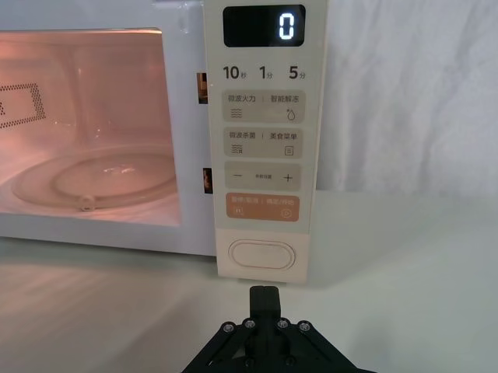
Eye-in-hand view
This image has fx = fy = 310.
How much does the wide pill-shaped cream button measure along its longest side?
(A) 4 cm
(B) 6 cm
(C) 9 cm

(B) 6 cm

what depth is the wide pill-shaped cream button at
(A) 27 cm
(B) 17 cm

(A) 27 cm

